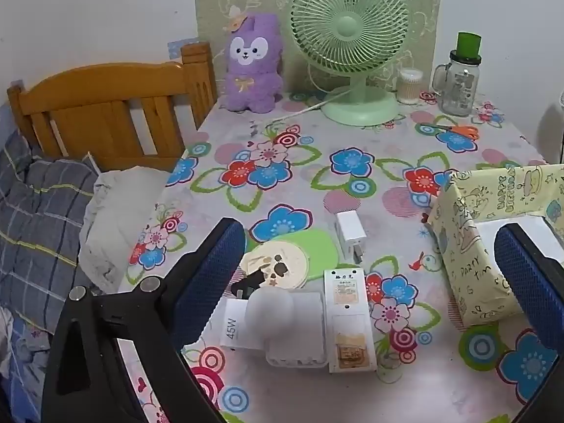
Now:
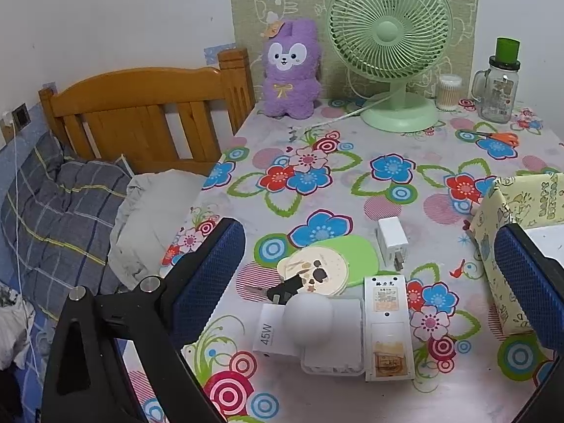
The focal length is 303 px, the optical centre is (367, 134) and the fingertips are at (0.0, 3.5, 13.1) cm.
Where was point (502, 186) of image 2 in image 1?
[458, 180]
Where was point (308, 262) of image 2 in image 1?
[270, 256]
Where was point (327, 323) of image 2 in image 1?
[289, 316]
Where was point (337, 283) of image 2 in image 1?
[298, 276]
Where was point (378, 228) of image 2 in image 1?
[336, 221]
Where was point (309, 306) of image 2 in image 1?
[271, 301]
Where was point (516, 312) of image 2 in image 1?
[474, 304]
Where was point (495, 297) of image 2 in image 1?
[453, 289]
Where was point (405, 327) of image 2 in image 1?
[366, 319]
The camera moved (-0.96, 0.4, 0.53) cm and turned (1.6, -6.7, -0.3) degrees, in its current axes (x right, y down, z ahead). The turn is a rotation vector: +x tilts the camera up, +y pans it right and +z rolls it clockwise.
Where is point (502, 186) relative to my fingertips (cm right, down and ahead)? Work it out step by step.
Same point in image 1: (458, 180)
Lens distortion: too large to triangulate
Depth: about 31.8 cm
Right of the camera: about 15.4 cm
Down from the camera: about 5.9 cm
From the fingertips = (right, down, depth) - fingertips = (15.4, 5.9, 31.8) - (0.0, 3.5, 13.1) = (15.4, 2.4, 18.7) cm
If I closed now, would that point be between the fingertips? no
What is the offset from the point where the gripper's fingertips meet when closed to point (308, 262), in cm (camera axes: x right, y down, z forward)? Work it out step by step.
Same point in image 1: (270, 256)
Lens distortion: too large to triangulate
Depth: about 31.7 cm
Right of the camera: about -6.7 cm
Down from the camera: about 14.5 cm
From the fingertips = (right, down, depth) - fingertips = (-6.7, 14.5, 31.7) - (0.0, 3.5, 13.1) = (-6.7, 11.0, 18.6) cm
If I closed now, would that point be between the fingertips? no
